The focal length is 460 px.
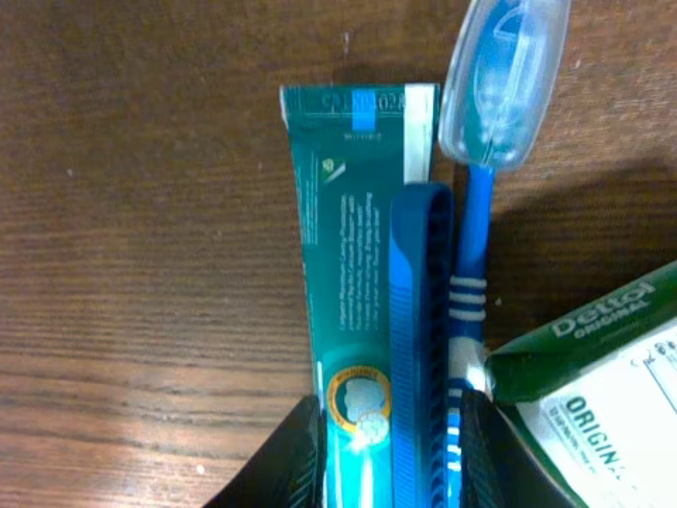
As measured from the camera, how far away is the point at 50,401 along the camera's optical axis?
0.152 m

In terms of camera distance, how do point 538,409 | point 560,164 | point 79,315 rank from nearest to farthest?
point 538,409, point 560,164, point 79,315

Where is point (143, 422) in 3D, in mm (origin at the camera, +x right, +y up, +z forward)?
(-59, -51, 143)

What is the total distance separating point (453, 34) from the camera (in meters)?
0.101

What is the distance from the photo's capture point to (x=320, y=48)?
11.0cm

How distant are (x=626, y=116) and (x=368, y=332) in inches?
2.86

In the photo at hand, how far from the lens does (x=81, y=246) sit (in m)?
0.139

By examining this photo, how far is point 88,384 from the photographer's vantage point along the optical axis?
0.147m

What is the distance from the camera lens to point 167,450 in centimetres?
14.3

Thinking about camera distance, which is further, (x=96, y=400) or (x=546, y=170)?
(x=96, y=400)

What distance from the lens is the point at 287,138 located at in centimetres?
11.6

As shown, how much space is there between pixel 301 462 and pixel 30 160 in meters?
0.121

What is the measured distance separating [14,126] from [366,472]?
0.444 feet

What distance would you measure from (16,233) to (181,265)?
0.183ft

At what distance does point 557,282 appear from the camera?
103mm

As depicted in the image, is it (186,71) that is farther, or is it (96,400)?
(96,400)

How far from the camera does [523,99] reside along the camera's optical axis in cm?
8.0

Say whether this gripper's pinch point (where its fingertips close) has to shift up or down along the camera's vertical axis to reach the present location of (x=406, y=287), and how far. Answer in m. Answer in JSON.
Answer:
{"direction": "up", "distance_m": 0.028}

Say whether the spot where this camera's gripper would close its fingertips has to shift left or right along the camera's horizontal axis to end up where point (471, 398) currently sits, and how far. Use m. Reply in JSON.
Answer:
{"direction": "right", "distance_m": 0.018}

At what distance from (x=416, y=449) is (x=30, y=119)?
0.449ft

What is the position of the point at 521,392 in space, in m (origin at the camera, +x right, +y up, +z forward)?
(0.033, -0.025, 0.080)

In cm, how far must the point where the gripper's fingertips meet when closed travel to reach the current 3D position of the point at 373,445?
0.9

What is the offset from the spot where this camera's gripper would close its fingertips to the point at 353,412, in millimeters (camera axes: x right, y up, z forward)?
(-4, 0, 6)

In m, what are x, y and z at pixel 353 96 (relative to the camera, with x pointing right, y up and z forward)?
(0.004, 0.035, 0.101)

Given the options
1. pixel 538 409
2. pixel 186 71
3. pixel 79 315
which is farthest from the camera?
pixel 79 315

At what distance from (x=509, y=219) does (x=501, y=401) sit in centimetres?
4.2
